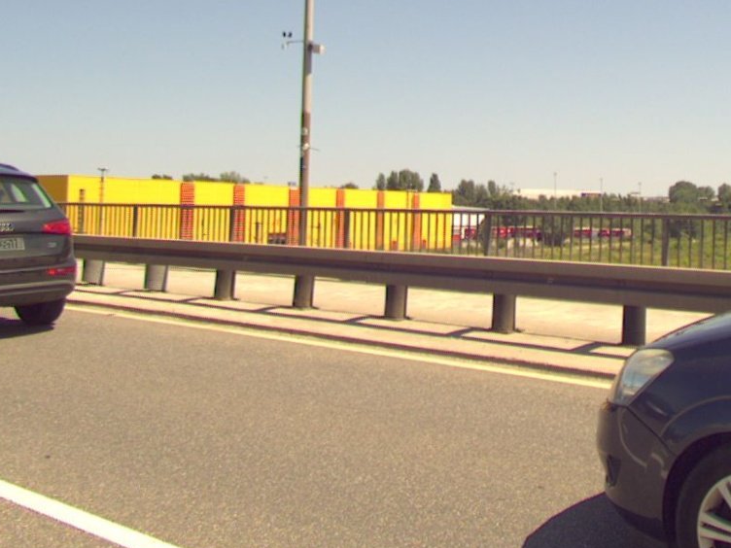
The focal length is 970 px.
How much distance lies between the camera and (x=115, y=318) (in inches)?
433

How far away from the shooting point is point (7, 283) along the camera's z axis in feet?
28.2

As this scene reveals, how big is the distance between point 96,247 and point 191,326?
1453 millimetres

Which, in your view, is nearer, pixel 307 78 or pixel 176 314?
pixel 176 314

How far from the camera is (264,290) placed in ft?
42.5

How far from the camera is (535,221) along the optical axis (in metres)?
11.5

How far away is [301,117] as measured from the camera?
14.7m

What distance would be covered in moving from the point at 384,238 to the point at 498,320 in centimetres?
410

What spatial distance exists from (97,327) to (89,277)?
1.27 m

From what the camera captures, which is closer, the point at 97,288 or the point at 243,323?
the point at 97,288

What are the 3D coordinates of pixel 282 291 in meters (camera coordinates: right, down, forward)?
(-1.02, 0.20, 12.64)

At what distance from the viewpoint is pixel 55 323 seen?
9.86 meters

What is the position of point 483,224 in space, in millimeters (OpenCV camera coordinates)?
(1481, -593, 11974)

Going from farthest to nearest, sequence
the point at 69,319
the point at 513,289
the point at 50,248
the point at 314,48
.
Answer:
the point at 314,48 > the point at 69,319 > the point at 50,248 > the point at 513,289

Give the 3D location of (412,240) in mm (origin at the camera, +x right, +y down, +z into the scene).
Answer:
(639, -430, 12844)

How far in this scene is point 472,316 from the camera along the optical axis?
10086 mm

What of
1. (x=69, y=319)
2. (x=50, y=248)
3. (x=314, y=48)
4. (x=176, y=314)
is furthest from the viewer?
(x=314, y=48)

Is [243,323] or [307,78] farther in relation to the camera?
[307,78]

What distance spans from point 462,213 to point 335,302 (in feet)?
6.99

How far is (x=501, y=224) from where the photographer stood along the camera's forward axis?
12.0 m

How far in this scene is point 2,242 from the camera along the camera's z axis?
340 inches

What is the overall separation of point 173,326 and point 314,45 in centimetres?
622

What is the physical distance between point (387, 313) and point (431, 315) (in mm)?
694
